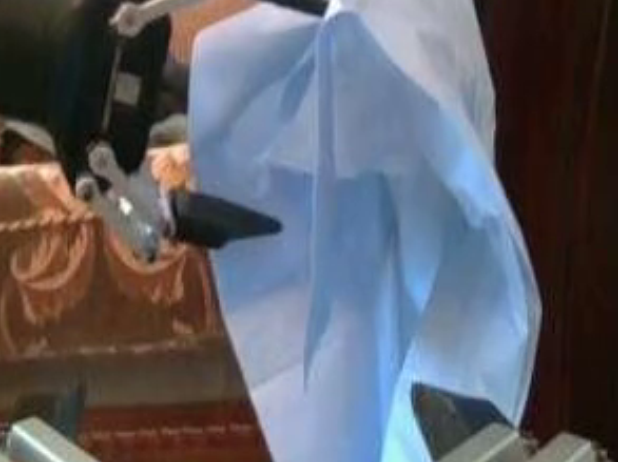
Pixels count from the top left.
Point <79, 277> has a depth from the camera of 102.5cm.
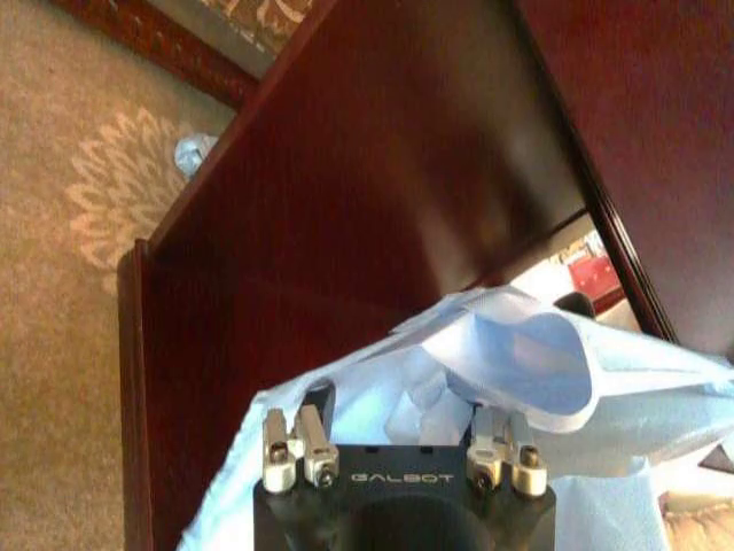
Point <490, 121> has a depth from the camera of 61.4cm.
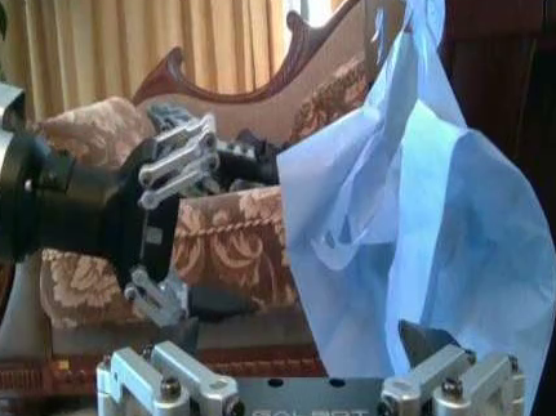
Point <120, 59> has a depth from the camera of 268.1cm.
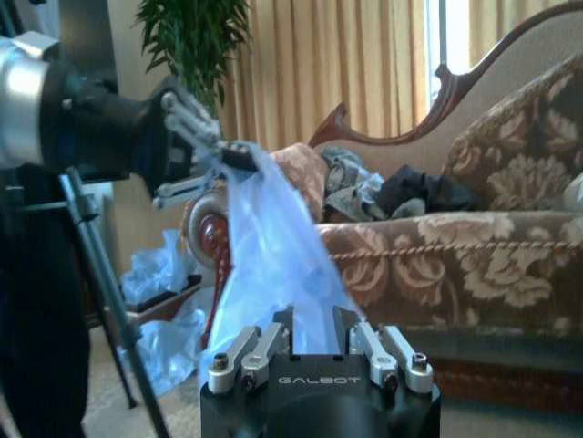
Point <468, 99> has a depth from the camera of 160.4cm.
